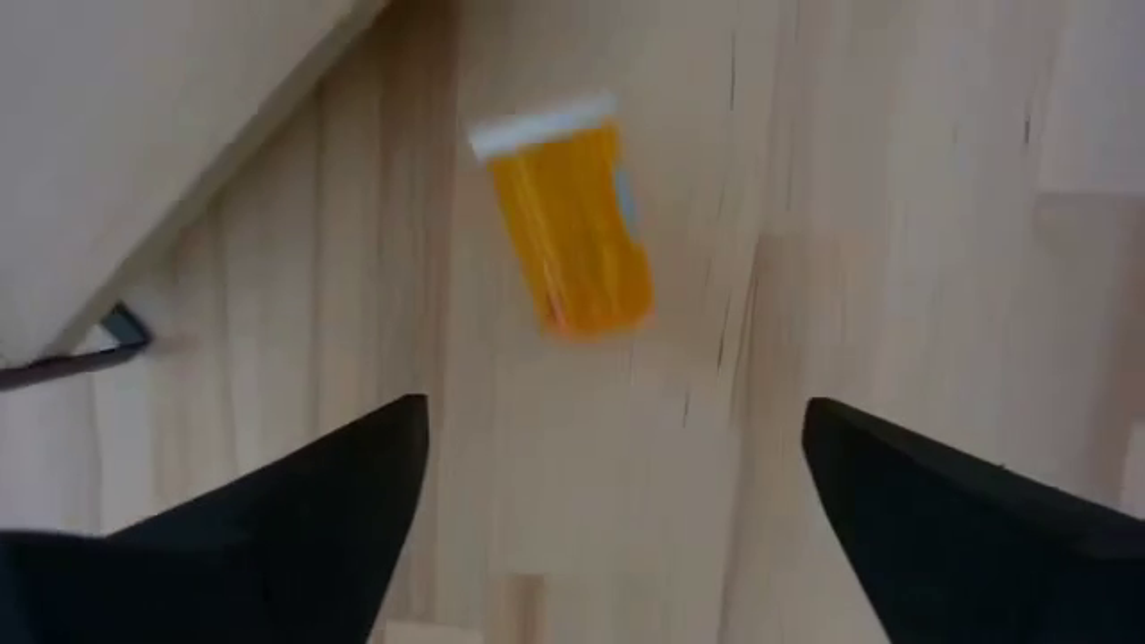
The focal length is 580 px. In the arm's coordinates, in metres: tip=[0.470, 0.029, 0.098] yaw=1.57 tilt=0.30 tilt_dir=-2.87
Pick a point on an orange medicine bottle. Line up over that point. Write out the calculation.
Orange medicine bottle: pixel (564, 213)
Where the gripper would land: (628, 362)
Gap right in the image ≈ -0.022 m
Gap up in the image ≈ 0.052 m
Image right, in the arm's axes = (cos(yaw), sin(yaw)) = (cos(1.57), sin(1.57)) = (0.001, 1.000)
Image up, in the arm's axes = (-sin(yaw), cos(yaw)) = (-1.000, 0.001)
Move = gap right × image right + gap up × image up = -0.022 × (0.001, 1.000) + 0.052 × (-1.000, 0.001) = (-0.052, -0.022) m
Goal = tip + move = (0.470, 0.029) + (-0.052, -0.022) = (0.418, 0.007) m
Length of the move = √((-0.052)² + (-0.022)²) = 0.056 m
Lined up before moving (within 0.02 m)? 0.056 ≥ 0.02, so no
